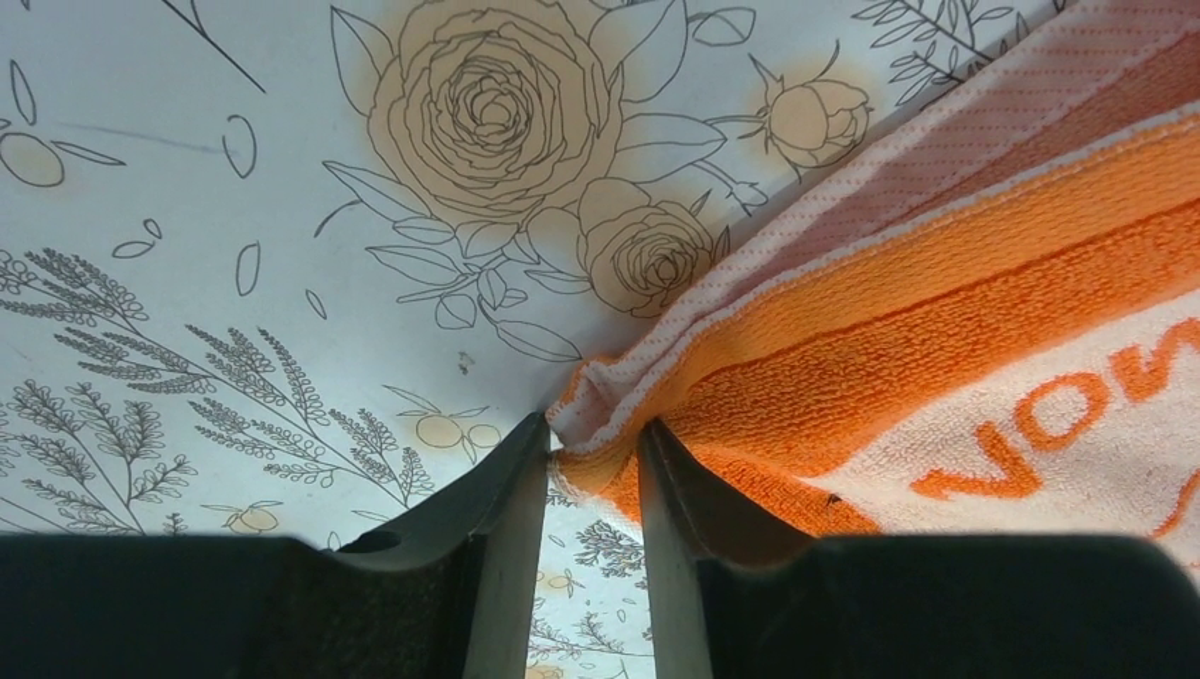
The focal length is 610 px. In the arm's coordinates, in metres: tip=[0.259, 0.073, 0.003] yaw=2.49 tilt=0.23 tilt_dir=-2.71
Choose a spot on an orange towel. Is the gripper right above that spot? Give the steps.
Orange towel: pixel (938, 382)
Spot straight below the gripper: (592, 425)
Error right in the image ≈ 0.078 m
Error up in the image ≈ 0.016 m
Image right, in the arm's axes = (cos(yaw), sin(yaw)) = (cos(2.49), sin(2.49)) = (-0.795, 0.606)
Image up, in the arm's axes = (-sin(yaw), cos(yaw)) = (-0.606, -0.795)
Move = error right · image right + error up · image up = 0.078 · (-0.795, 0.606) + 0.016 · (-0.606, -0.795) = (-0.072, 0.035) m
Target = tip + move = (0.259, 0.073) + (-0.072, 0.035) = (0.187, 0.108) m
Length of the move = √((-0.072)² + 0.035²) = 0.080 m
Lined up (within 0.02 m)? 0.080 ≥ 0.02, so no
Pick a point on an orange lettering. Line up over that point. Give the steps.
Orange lettering: pixel (1047, 442)
Spot straight below the gripper: (592, 425)
Error right in the image ≈ 0.118 m
Error up in the image ≈ -0.010 m
Image right, in the arm's axes = (cos(yaw), sin(yaw)) = (cos(2.49), sin(2.49)) = (-0.795, 0.606)
Image up, in the arm's axes = (-sin(yaw), cos(yaw)) = (-0.606, -0.795)
Move = error right · image right + error up · image up = 0.118 · (-0.795, 0.606) + (-0.010) · (-0.606, -0.795) = (-0.088, 0.079) m
Target = tip + move = (0.259, 0.073) + (-0.088, 0.079) = (0.171, 0.152) m
Length of the move = √((-0.088)² + 0.079²) = 0.118 m
Lined up before moving (within 0.02 m)? 0.118 ≥ 0.02, so no
